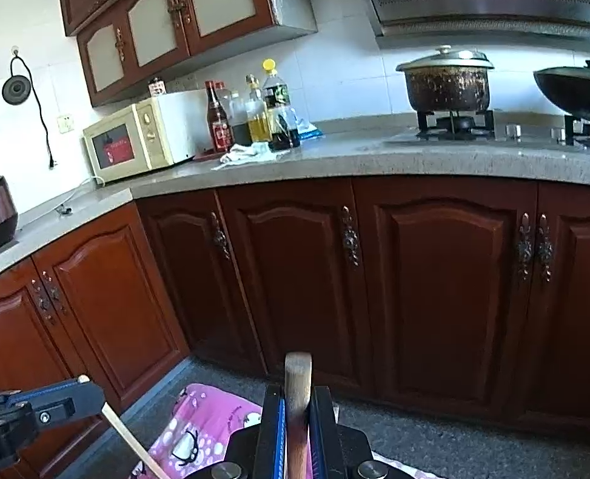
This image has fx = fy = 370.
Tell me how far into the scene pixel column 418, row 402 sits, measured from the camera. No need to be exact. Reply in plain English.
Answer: I'd estimate 1.0 m.
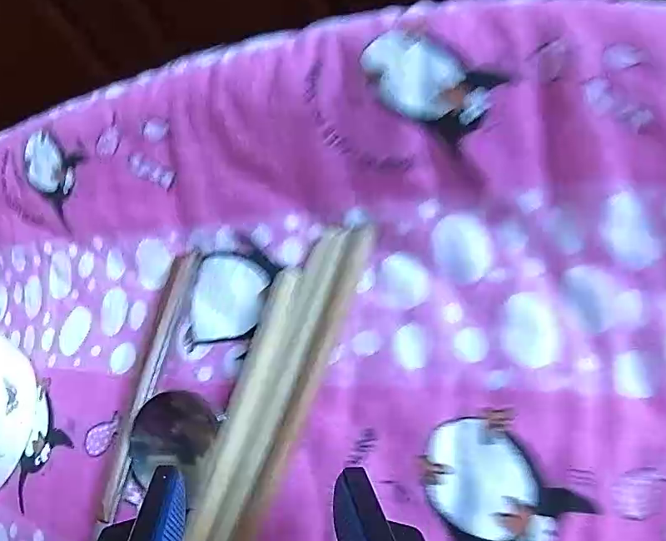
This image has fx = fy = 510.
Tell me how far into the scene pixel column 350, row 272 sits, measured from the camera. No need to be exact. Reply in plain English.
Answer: I'd estimate 0.2 m.
